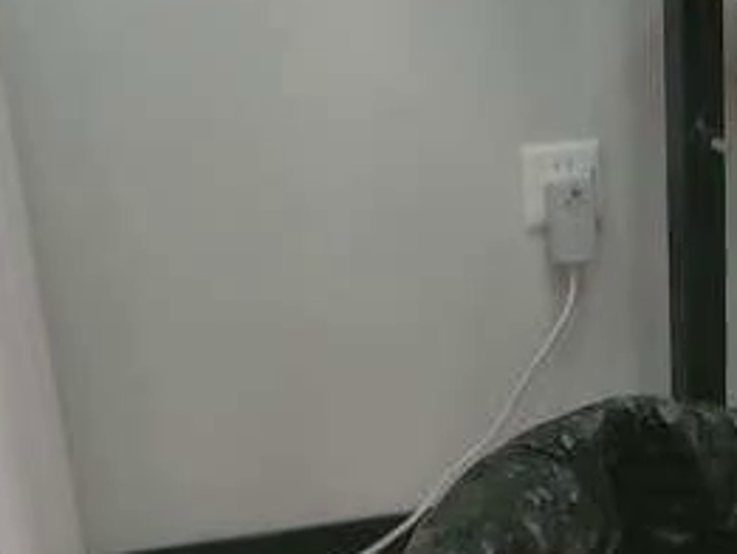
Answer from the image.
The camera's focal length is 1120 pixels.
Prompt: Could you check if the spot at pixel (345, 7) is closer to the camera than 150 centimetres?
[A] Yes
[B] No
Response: A

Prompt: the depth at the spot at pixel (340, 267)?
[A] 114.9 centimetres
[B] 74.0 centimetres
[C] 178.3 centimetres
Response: A

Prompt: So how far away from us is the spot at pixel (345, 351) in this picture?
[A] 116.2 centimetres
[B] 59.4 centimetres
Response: A

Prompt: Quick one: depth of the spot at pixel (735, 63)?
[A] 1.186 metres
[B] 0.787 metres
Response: A

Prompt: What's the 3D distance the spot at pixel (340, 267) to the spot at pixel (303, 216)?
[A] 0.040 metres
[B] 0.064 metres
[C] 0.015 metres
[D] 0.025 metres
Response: B

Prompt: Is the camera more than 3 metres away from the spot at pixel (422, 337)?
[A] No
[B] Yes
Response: A

